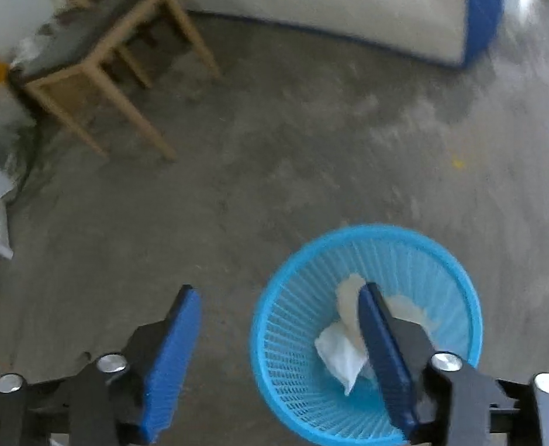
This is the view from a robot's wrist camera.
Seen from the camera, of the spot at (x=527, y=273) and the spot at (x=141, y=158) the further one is the spot at (x=141, y=158).
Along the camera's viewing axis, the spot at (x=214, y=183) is 83.2cm out.
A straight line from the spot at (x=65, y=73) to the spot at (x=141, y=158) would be 35.9cm long.
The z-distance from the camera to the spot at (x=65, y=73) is 69.7cm.
